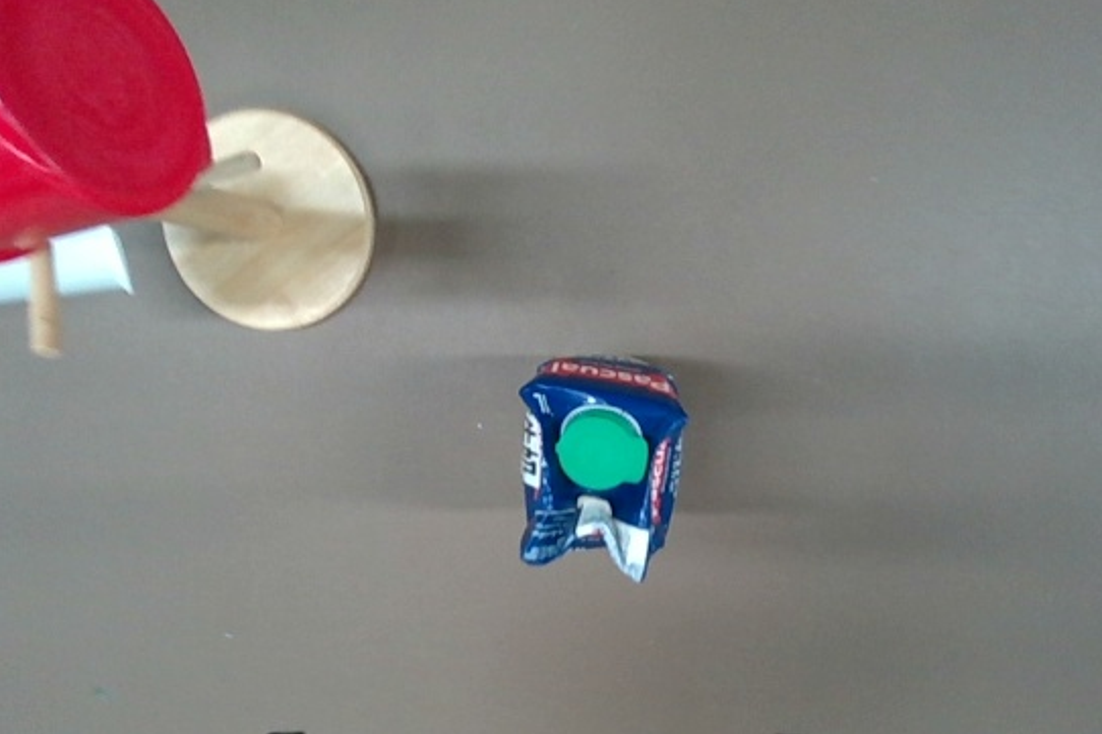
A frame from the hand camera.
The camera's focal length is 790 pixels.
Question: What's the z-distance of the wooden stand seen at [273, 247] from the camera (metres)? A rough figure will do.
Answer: 0.46 m

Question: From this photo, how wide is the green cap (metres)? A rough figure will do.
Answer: 0.04 m

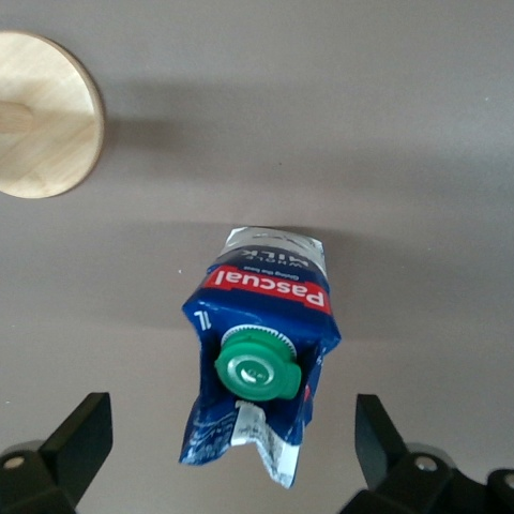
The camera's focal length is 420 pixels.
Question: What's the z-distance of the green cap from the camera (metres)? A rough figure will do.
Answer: 0.16 m

